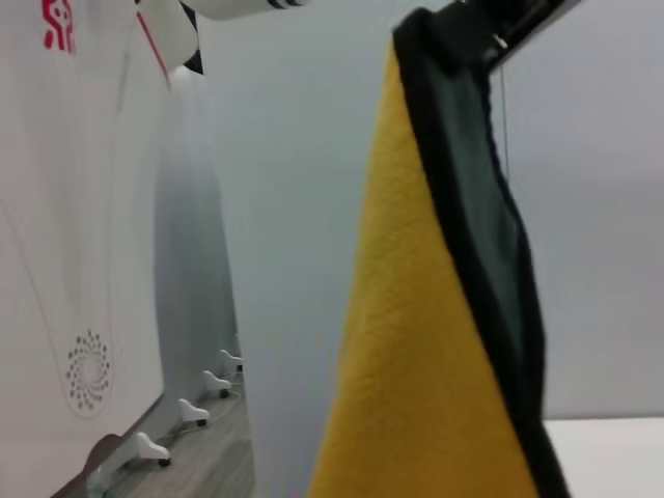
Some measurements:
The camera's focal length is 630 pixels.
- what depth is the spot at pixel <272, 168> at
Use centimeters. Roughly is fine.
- 89 cm.
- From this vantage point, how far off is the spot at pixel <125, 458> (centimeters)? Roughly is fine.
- 252 cm.
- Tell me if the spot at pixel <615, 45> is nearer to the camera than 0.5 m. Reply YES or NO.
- NO.
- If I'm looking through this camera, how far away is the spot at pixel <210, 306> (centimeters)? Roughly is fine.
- 326 cm.
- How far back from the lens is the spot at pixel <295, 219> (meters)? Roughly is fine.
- 0.89 m.
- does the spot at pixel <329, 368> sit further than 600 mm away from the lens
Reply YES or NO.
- YES.
